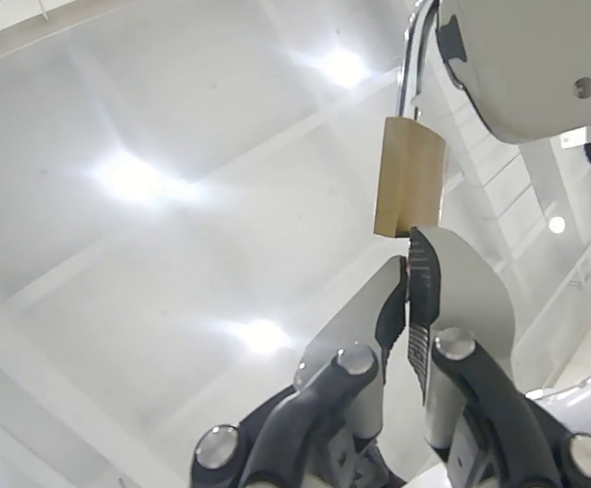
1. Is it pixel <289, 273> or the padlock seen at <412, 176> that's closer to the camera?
the padlock seen at <412, 176>
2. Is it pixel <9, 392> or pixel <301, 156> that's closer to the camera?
pixel <9, 392>
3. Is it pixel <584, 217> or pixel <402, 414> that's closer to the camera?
pixel <402, 414>
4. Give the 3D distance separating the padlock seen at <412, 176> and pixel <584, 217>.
5.50 m
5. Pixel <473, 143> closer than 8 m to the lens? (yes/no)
yes
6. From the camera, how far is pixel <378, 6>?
3.14 m
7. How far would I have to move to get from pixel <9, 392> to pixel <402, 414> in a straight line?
3.07 m
